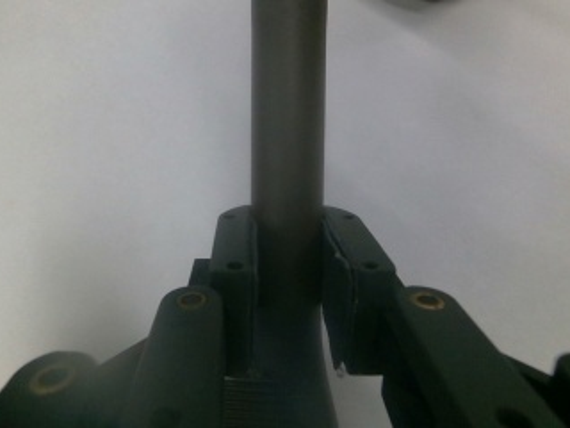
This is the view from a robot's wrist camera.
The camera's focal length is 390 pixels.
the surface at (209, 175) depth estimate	7 inches.
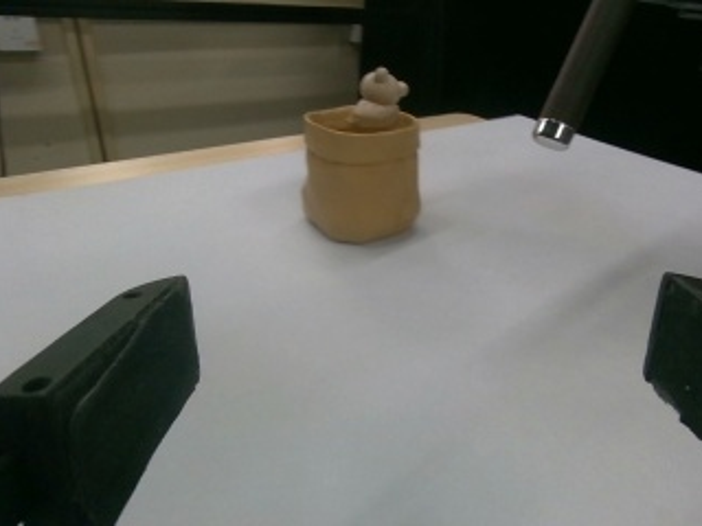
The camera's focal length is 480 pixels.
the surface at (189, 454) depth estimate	7 inches.
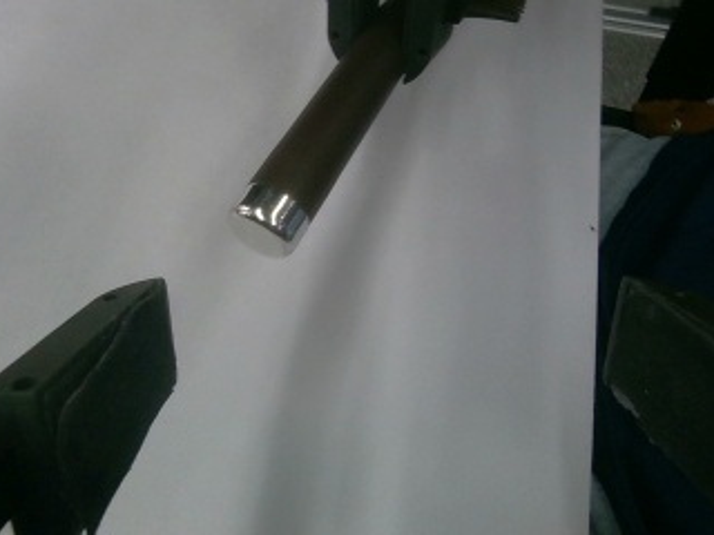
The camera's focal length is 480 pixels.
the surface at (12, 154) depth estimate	7 inches.
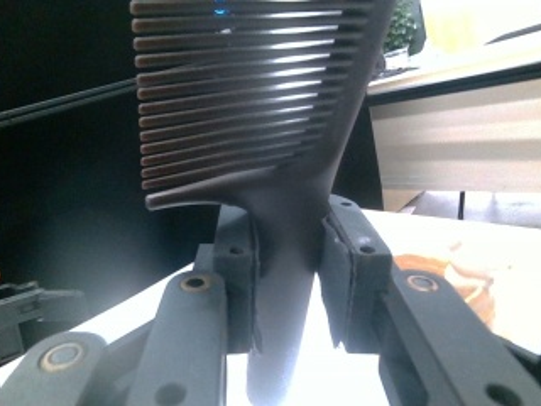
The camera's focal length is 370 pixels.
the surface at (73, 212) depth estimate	42 inches.
